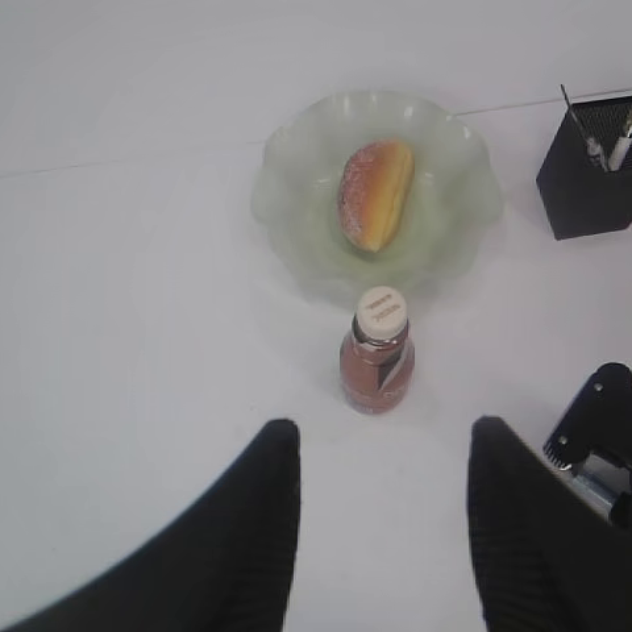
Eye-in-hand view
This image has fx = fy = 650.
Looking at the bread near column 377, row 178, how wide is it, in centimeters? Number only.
6
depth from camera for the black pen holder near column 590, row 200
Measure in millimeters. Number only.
552
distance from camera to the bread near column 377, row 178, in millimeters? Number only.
565
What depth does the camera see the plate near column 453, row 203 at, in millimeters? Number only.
608
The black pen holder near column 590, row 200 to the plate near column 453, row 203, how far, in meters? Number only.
0.12
